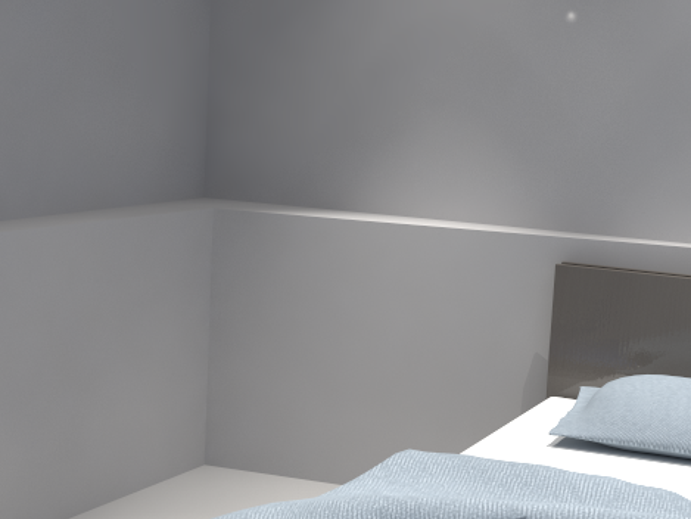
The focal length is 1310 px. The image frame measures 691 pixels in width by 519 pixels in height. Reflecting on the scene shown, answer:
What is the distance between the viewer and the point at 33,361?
3872 mm

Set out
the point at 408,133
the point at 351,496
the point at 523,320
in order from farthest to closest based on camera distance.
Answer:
the point at 408,133 > the point at 523,320 > the point at 351,496

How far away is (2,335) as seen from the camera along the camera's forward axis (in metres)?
3.76

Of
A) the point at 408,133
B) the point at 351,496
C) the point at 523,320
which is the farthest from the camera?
the point at 408,133

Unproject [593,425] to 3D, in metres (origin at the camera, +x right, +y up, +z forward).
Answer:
(0.65, -0.44, 3.45)

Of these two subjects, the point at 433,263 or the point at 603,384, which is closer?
the point at 603,384

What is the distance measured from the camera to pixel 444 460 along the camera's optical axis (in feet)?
9.99

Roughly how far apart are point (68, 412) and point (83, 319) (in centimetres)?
28

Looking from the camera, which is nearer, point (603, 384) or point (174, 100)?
point (603, 384)

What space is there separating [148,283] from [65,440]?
1.84ft

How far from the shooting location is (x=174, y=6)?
15.0 feet

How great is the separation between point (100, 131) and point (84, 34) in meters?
0.33

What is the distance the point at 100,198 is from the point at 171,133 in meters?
0.43

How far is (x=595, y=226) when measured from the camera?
418 centimetres

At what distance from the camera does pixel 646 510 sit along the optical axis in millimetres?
2840

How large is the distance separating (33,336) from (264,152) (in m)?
1.23

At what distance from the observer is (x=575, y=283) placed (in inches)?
158

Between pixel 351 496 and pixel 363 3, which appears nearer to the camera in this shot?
pixel 351 496

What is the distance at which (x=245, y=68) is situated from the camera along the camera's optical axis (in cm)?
474

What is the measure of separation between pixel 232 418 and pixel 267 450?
17 centimetres

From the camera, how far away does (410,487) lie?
2.97 meters

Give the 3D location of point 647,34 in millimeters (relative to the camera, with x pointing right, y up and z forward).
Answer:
(951, 707, 4032)

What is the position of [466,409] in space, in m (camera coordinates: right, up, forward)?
(0.40, -0.49, 4.28)
